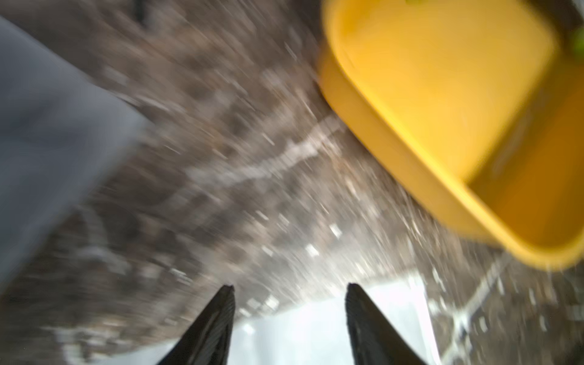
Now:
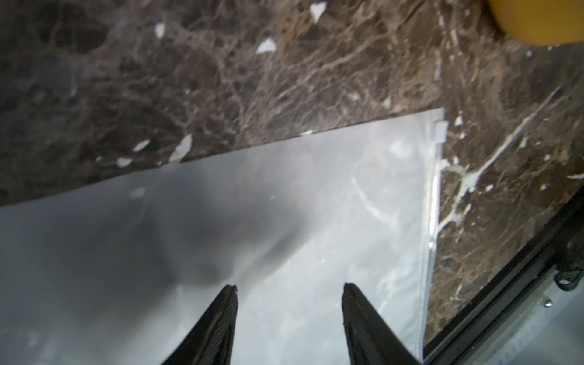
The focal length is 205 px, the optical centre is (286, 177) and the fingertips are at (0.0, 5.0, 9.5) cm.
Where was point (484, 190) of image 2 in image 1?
[480, 331]
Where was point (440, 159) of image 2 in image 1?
[429, 303]
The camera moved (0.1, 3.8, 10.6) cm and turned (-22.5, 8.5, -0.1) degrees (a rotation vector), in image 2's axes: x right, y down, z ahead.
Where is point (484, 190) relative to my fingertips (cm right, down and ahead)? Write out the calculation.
Match in image 1: (480, 331)
Lens distortion: small
With the camera's turn undone = (480, 331) rotated by (22.5, -8.5, 0.1) degrees = (404, 221)
Parallax in x = 404 − 484 = -80 px
Pixels from centre = 404 − 286 = 118 px
Depth = (focal length × move right − pixels from centre × move ahead) / parallax = (205 × 0.1 − 118 × 10.6) / (-80) = (20.5 − 1250.8) / (-80) = -1230.3 / (-80) = 15.4 cm
Right of the camera = (x − centre x) × depth / focal length = (484 − 286) × 15.4 / 205 = 14.9 cm
Down from the camera = (y − centre y) × depth / focal length = (190 − 177) × 15.4 / 205 = 1.0 cm
From the fingertips = (right, down, depth) − fingertips = (14.9, 1.0, 15.4) − (0.0, 5.0, 9.5) = (14.9, -4.0, 5.9) cm
Would the fingertips close on that exact spot? no
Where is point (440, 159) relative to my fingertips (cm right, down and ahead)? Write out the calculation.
Match in image 1: (429, 303)
Lens distortion: small
With the camera's turn undone = (429, 303) rotated by (22.5, -8.5, 0.1) degrees = (373, 205)
Parallax in x = 373 − 440 = -67 px
Pixels from centre = 373 − 286 = 87 px
Depth = (focal length × move right − pixels from centre × move ahead) / parallax = (205 × 0.1 − 87 × 10.6) / (-67) = (20.5 − 922.2) / (-67) = -901.7 / (-67) = 13.5 cm
Right of the camera = (x − centre x) × depth / focal length = (440 − 286) × 13.5 / 205 = 10.1 cm
Down from the camera = (y − centre y) × depth / focal length = (159 − 177) × 13.5 / 205 = -1.2 cm
From the fingertips = (right, down, depth) − fingertips = (10.1, -1.2, 13.5) − (0.0, 5.0, 9.5) = (10.1, -6.2, 4.0) cm
Would the fingertips close on that exact spot? no
